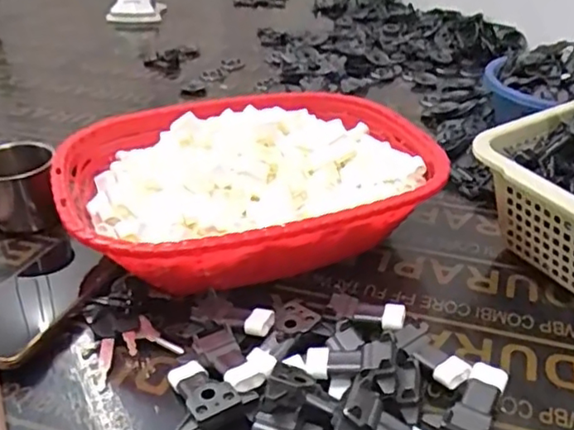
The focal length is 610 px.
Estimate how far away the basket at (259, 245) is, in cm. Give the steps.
Edges: (61, 222), (445, 152)
Actual size ≈ 38.5 cm
Apparent size = sqrt((445 - 61)^2 + (222 - 152)^2) = 390 px
Depth = focal length * actual size / apparent size = 610 * 38.5 / 390 = 60.2 cm
